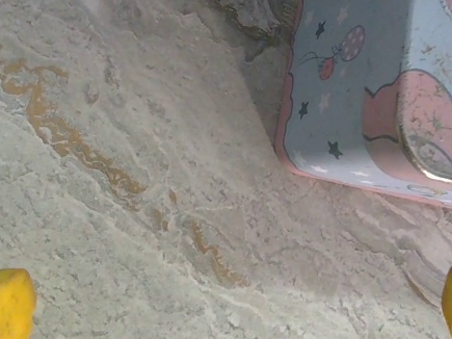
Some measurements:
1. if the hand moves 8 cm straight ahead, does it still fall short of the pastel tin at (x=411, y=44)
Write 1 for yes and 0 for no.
0
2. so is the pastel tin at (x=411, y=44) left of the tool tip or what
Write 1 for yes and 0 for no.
0
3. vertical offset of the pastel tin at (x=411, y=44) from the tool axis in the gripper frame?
up: 4.9 cm
